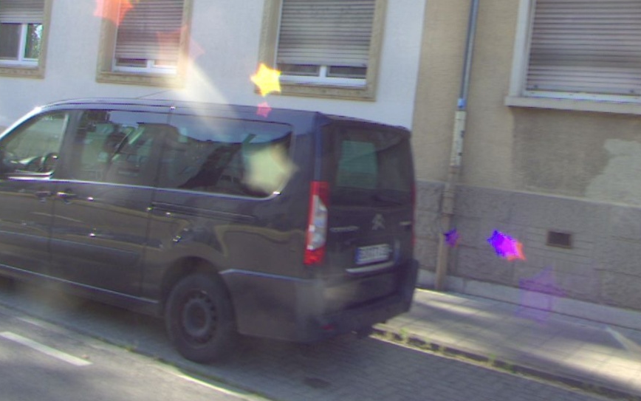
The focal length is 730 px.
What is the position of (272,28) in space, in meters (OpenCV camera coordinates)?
(-0.68, -2.41, 10.58)

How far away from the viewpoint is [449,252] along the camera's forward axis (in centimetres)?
888

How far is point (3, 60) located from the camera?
14.3m

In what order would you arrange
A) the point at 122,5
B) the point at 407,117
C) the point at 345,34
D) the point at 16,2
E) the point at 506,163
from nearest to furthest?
the point at 506,163 < the point at 407,117 < the point at 345,34 < the point at 122,5 < the point at 16,2

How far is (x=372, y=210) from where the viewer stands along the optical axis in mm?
5665

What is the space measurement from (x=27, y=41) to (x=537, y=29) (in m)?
9.83

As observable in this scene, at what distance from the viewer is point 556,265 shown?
8.21 meters

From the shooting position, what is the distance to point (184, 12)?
1140 centimetres

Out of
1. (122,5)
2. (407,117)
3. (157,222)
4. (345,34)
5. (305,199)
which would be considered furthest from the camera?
(122,5)

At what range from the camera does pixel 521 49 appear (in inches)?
335

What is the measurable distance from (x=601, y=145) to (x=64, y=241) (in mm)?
5651

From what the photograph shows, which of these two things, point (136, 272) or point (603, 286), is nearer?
point (136, 272)

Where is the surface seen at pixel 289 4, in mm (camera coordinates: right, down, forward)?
(-435, -2738, 10541)

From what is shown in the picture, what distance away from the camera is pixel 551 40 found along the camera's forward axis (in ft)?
28.0

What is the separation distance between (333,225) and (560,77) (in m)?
4.52

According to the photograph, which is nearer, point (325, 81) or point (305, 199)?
point (305, 199)

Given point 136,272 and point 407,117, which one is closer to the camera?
point 136,272

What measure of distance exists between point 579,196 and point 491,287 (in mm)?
1443

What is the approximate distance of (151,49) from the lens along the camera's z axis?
12.1 metres

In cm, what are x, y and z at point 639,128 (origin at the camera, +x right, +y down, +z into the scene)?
(348, -75, 777)

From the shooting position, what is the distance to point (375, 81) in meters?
9.55

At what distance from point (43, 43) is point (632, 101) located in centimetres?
1010

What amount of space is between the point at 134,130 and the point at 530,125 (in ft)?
15.3
